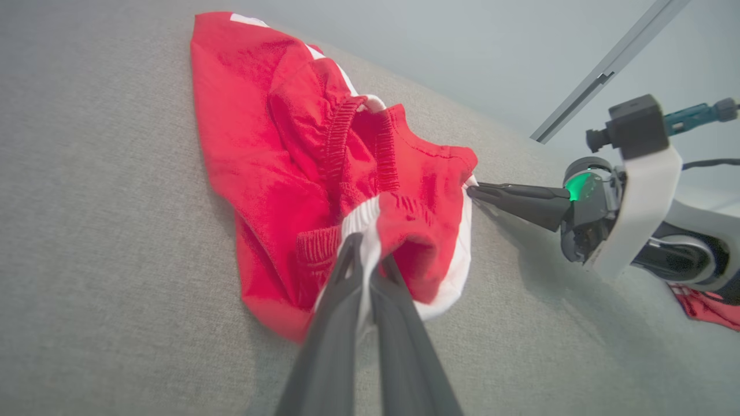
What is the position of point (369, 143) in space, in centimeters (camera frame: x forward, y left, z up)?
(19.6, 0.1, 5.3)

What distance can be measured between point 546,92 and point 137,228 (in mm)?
960

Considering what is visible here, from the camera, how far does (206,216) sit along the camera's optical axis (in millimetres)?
169

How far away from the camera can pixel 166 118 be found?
196mm

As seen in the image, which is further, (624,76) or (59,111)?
(624,76)

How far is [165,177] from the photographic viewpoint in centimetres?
17.1

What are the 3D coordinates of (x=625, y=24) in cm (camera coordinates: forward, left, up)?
(65.3, -62.6, 47.9)

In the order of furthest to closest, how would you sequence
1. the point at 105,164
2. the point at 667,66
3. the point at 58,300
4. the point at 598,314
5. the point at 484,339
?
the point at 667,66
the point at 598,314
the point at 484,339
the point at 105,164
the point at 58,300

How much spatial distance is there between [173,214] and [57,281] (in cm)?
5.9

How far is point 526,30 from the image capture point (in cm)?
67.8

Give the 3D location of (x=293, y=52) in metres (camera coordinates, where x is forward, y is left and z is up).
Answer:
(0.224, 0.062, 0.134)

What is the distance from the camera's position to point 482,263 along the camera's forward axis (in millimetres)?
253

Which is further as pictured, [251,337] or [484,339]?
[484,339]

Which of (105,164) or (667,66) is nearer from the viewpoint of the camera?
(105,164)

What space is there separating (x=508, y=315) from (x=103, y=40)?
408mm

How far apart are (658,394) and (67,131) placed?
0.54m

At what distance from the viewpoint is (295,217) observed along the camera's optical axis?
0.16 metres

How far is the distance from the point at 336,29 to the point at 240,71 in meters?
0.59

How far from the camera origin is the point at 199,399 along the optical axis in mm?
127

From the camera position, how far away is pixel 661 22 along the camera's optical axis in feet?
2.12

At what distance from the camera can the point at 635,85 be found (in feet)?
2.48

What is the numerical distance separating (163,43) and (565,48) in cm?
86.8

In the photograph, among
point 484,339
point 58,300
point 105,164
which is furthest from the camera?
point 484,339
